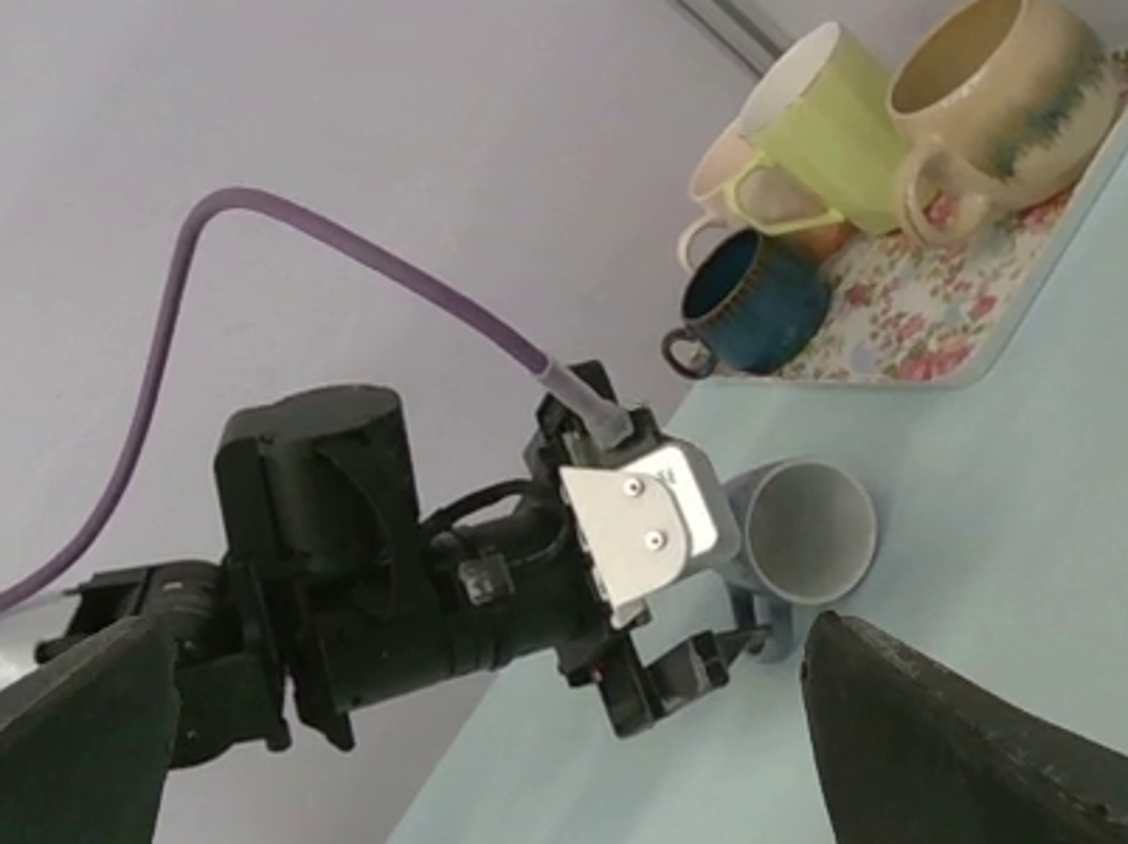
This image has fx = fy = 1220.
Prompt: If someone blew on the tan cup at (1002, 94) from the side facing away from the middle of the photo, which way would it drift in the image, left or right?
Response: left

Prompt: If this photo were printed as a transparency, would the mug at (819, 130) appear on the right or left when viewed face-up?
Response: right

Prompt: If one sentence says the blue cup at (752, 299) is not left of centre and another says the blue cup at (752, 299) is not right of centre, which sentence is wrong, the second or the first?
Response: the second

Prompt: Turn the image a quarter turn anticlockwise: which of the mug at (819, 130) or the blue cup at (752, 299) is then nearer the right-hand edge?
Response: the blue cup

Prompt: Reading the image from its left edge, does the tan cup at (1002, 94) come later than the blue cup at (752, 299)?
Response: yes

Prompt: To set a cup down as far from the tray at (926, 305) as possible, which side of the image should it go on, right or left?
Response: left

